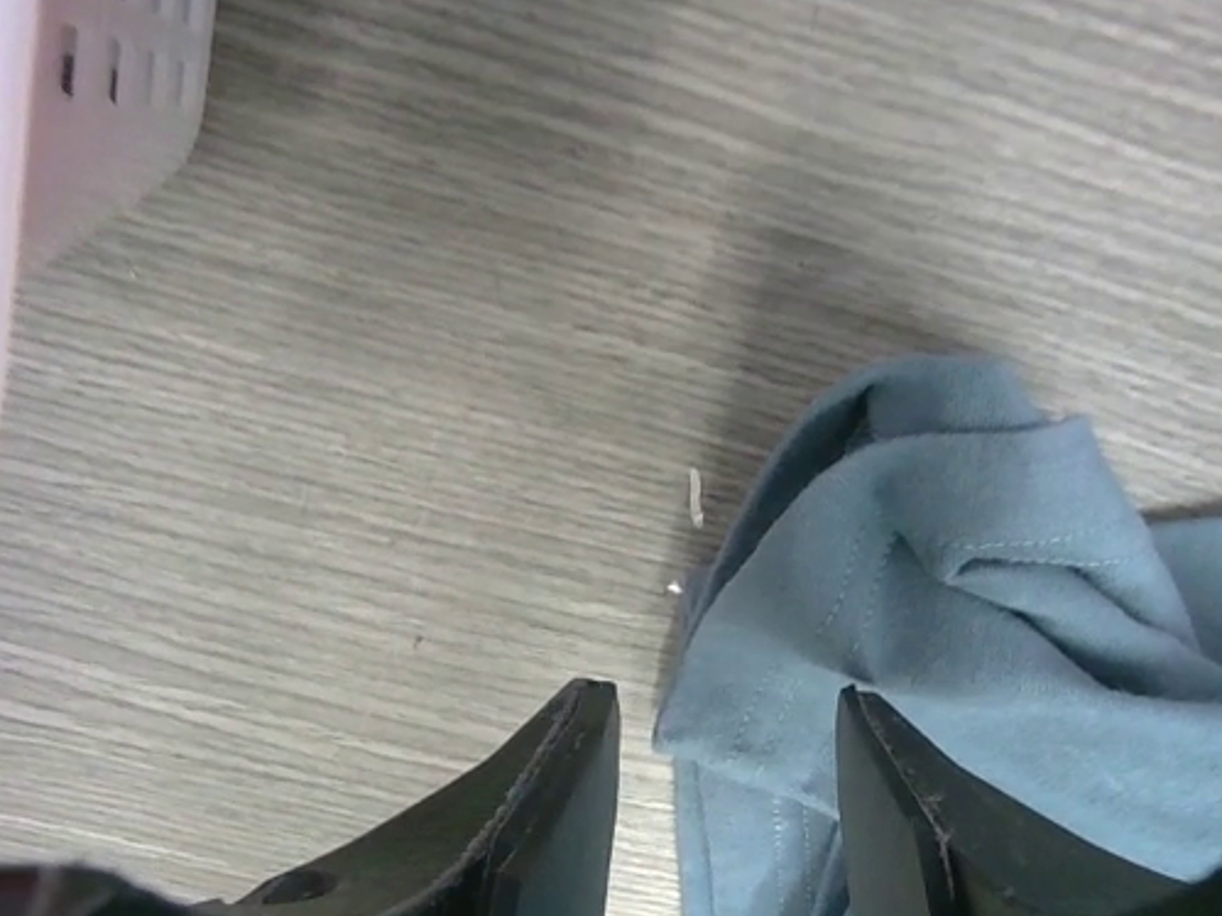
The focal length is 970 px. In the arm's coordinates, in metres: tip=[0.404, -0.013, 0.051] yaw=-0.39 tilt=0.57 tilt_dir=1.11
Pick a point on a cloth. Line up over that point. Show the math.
Cloth: pixel (1198, 687)
Going straight down, the gripper lands at: (720, 647)
Offset right in the picture ≈ 0.087 m
Offset up in the picture ≈ -0.007 m
Picture right, in the arm's axes = (cos(yaw), sin(yaw)) = (cos(-0.39), sin(-0.39)) = (0.925, -0.380)
Picture up, in the arm's axes = (-sin(yaw), cos(yaw)) = (0.380, 0.925)
Move = offset right × picture right + offset up × picture up = 0.087 × (0.925, -0.380) + (-0.007) × (0.380, 0.925) = (0.078, -0.040) m
Target = tip + move = (0.404, -0.013) + (0.078, -0.040) = (0.482, -0.053) m
Distance to move = √(0.078² + (-0.040)²) = 0.088 m
Already lined up (within 0.02 m)? 0.088 ≥ 0.02, so no
